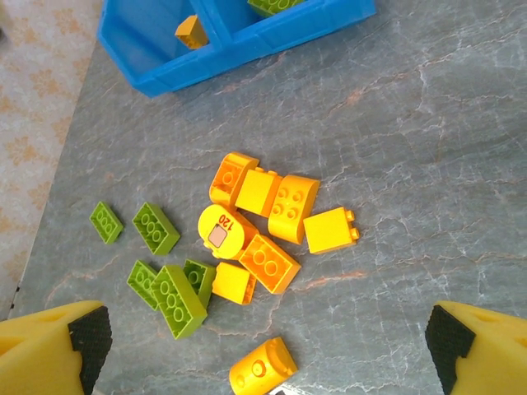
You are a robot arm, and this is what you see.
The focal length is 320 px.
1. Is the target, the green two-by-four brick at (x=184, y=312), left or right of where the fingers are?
left
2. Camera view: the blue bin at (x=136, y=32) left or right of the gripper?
left
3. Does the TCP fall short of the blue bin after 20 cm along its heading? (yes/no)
Yes
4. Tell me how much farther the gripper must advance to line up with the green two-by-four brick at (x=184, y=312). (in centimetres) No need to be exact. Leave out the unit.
15
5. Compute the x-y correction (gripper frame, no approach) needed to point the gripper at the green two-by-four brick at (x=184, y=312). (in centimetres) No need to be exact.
left: 8 / down: 16
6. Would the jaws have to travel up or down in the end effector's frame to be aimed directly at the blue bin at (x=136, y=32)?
up
